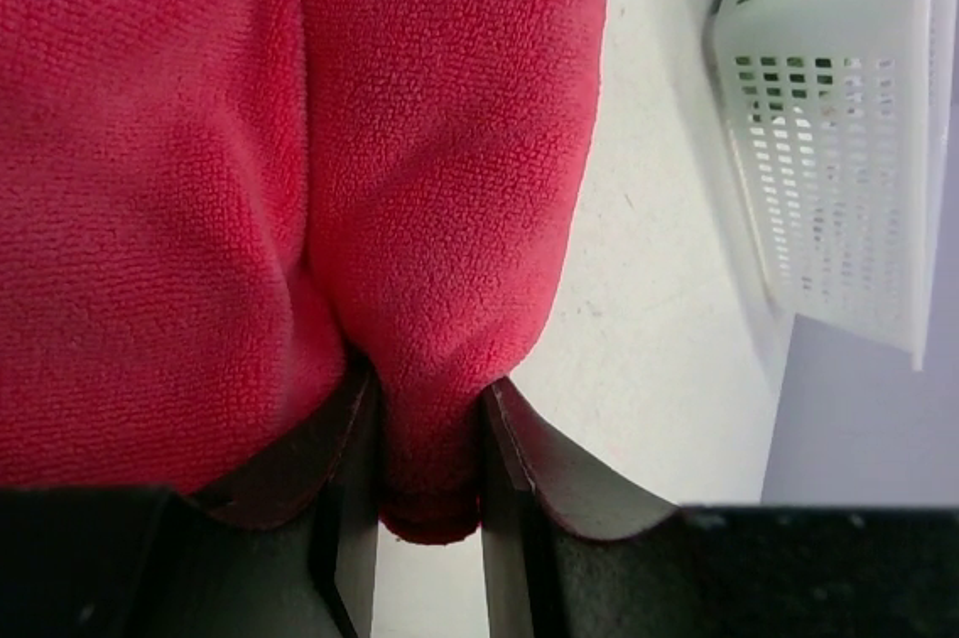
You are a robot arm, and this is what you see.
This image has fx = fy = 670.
1. To slide the towel seen at (222, 135) away from the centre of the photo, which side of it should you push on, right or left?
right
2. Suppose the arm on whichever side of the frame is closer handles the towel seen at (222, 135). Is that the left-side arm?
yes
